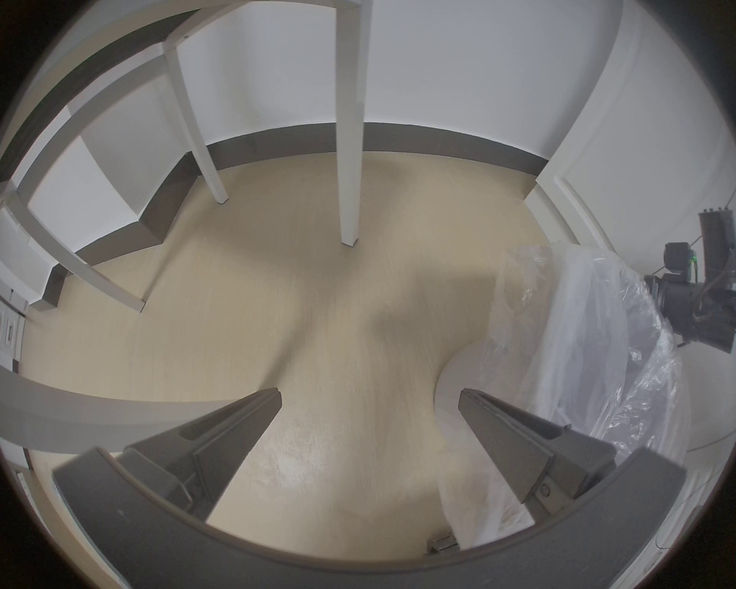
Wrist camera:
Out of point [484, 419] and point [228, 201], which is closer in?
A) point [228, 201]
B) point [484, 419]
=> B
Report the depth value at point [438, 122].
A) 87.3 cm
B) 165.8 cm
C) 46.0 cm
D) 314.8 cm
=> C
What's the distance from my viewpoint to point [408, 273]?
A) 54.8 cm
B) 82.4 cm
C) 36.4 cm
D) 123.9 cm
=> C
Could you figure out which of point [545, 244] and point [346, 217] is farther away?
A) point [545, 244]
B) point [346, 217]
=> A
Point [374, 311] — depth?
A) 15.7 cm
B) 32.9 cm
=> B
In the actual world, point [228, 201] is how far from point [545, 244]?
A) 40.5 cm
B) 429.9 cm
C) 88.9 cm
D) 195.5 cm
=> C
